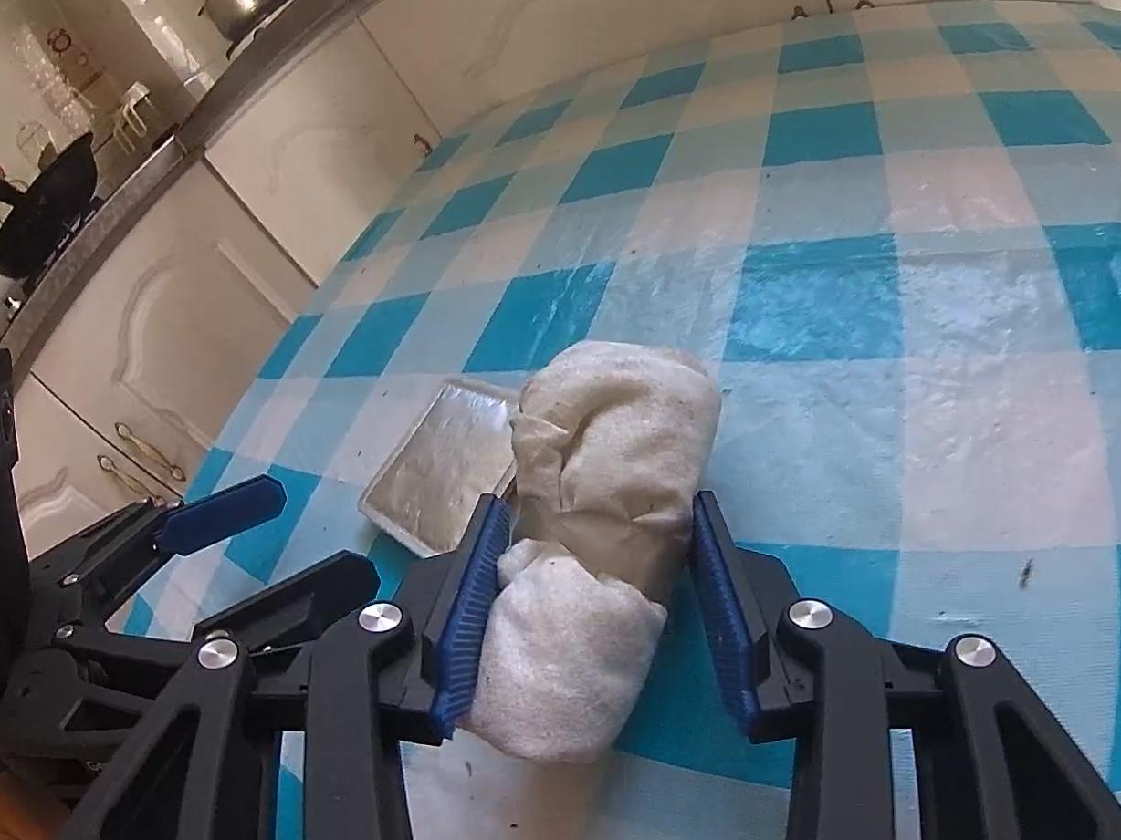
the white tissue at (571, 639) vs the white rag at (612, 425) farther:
white rag
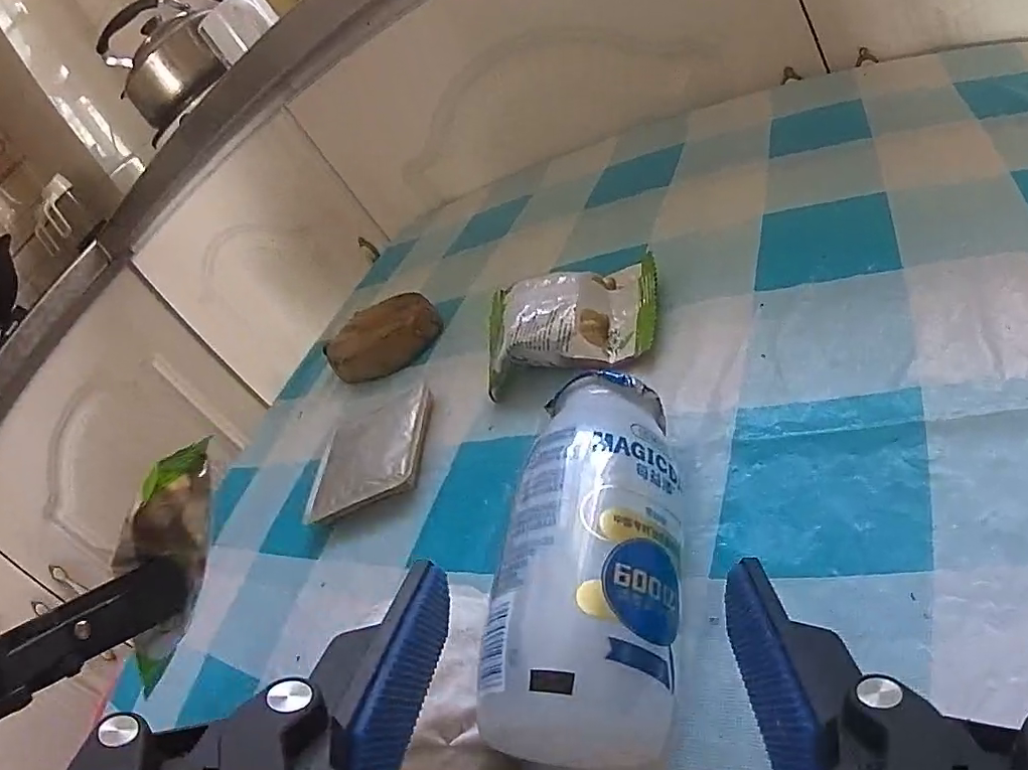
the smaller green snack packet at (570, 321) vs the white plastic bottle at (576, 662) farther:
smaller green snack packet
